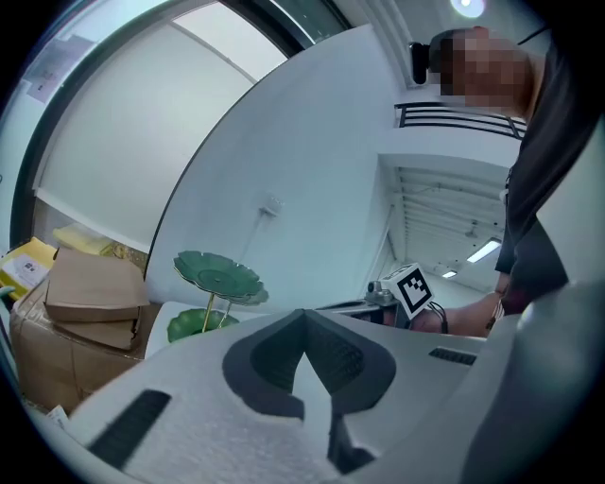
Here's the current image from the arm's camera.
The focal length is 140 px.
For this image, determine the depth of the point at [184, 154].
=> Roughly 46.1 cm.
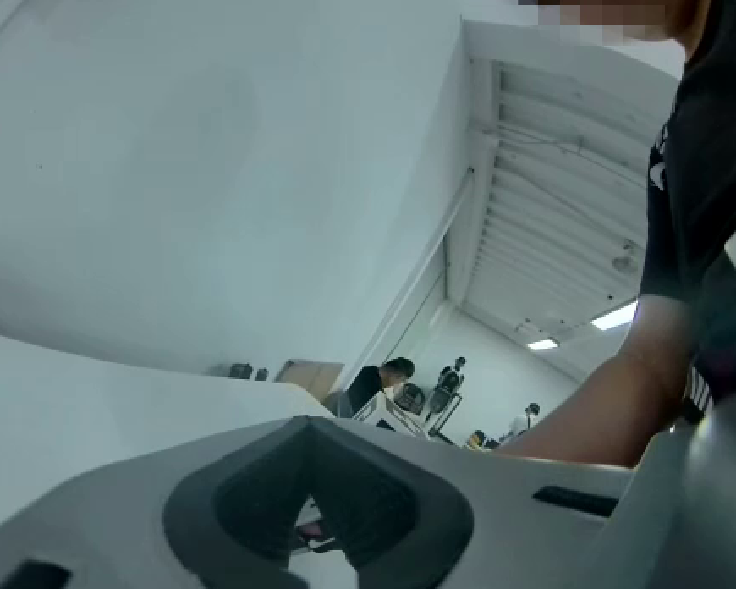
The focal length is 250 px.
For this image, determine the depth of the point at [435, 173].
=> Roughly 132.1 cm.
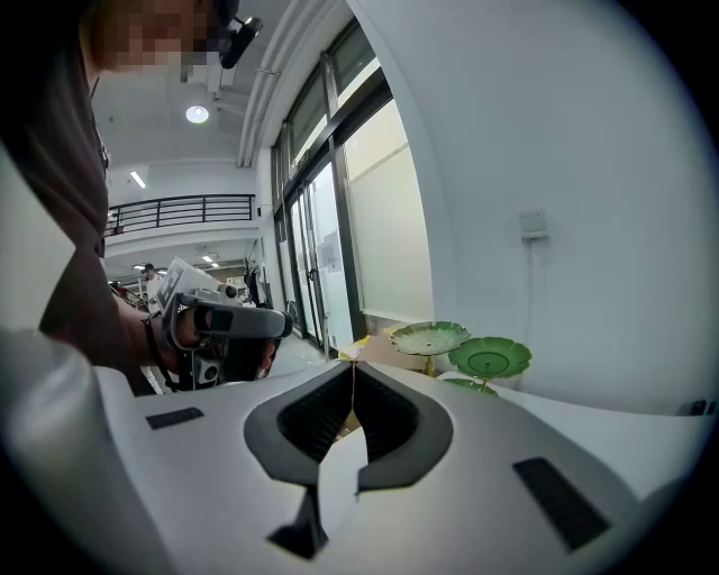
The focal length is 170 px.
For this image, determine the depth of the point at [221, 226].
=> Roughly 359.7 cm.
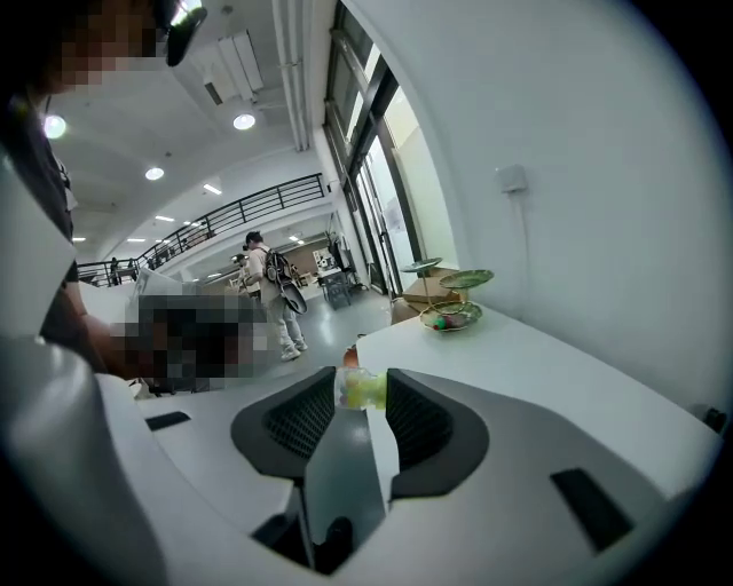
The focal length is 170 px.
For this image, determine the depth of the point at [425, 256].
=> Roughly 181.3 cm.
